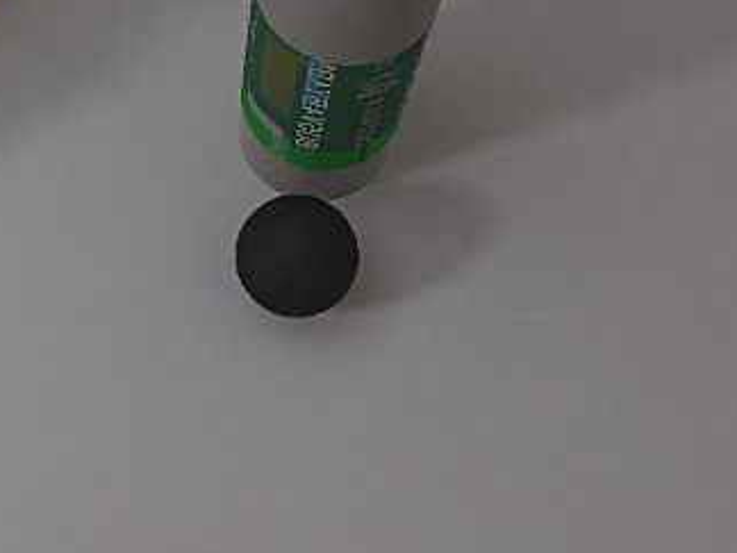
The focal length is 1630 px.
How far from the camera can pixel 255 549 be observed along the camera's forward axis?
0.73 m

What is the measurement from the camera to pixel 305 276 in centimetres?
72.4

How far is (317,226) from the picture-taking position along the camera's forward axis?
72.7 cm

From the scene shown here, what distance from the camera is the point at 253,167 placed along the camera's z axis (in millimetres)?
787
